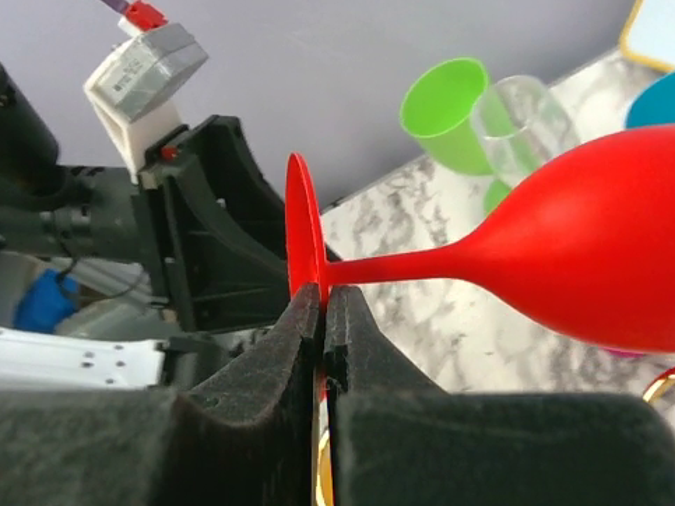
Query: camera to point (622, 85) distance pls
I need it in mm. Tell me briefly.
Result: Maybe 545 mm.
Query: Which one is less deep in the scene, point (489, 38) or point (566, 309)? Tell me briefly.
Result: Closer: point (566, 309)
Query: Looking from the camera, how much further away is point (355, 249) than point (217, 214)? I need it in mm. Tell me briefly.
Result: Around 396 mm deeper.
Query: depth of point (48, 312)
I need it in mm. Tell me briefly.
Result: That's 2340 mm.
